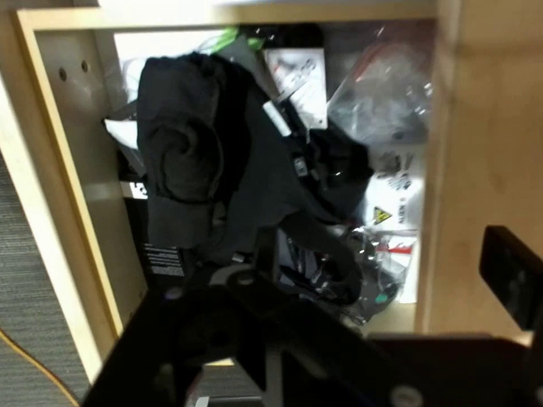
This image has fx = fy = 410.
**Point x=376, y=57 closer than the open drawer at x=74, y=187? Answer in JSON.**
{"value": true}

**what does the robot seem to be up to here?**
it seems to be reaching toward the items in the drawer, maybe to pick something up or put something away.

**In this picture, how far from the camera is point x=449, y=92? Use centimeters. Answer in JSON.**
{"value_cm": 16.1}

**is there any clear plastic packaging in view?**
yes, there is

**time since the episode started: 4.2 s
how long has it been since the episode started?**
it's been 4.2 seconds since the episode started.

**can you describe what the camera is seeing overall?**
the camera looks down into an open light wood drawer full of mixed stuff, including dark fabric, clear plastic bags and printed papers or packaging. the black gripper reaches in from the bottom of the view. there's a grey floor with a thin yellowish-orange cable on the left.

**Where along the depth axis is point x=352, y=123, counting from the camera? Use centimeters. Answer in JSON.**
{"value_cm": 26.7}

